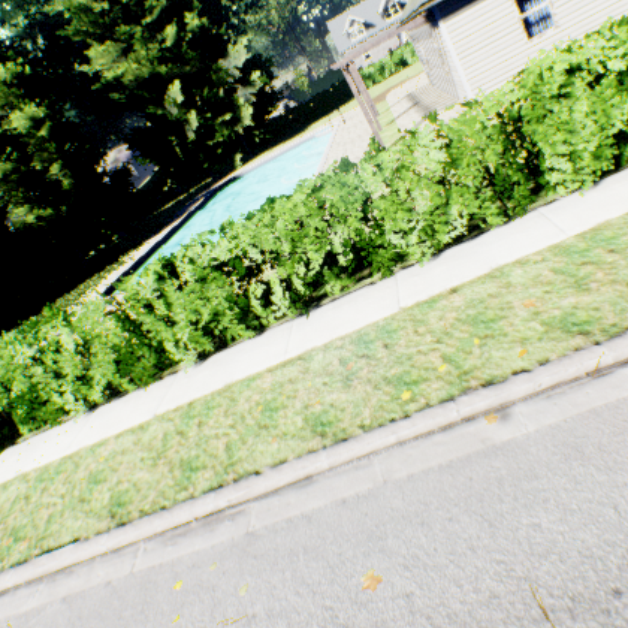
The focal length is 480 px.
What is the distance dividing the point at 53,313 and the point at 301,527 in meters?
6.87

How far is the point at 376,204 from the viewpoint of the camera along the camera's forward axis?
21.7 feet

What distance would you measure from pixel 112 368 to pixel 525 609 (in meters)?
7.33

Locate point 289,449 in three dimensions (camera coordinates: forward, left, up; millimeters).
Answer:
(5130, 224, -1329)

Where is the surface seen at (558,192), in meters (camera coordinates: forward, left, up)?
(6.38, -3.48, 1.74)

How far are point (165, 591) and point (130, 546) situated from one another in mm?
995

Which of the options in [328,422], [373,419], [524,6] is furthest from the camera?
[524,6]

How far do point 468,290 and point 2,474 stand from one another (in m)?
8.17

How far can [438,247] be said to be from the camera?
6.98 metres

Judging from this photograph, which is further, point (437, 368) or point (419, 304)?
point (419, 304)

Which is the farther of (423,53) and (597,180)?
(423,53)

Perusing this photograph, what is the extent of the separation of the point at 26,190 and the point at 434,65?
2552cm

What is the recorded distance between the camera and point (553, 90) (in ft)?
18.2

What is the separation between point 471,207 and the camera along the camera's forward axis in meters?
6.41

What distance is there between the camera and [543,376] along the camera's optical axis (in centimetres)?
403

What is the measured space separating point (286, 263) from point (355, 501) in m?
3.97

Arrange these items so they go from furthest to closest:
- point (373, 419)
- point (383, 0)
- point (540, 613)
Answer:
point (383, 0) > point (373, 419) > point (540, 613)

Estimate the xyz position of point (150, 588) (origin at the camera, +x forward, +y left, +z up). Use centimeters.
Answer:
(482, 144, -241)

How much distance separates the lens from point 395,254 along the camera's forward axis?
7.09 metres

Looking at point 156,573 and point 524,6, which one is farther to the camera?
point 524,6

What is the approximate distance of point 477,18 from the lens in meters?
12.8

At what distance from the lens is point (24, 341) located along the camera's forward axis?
8.90 m

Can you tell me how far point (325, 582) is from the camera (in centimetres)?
383
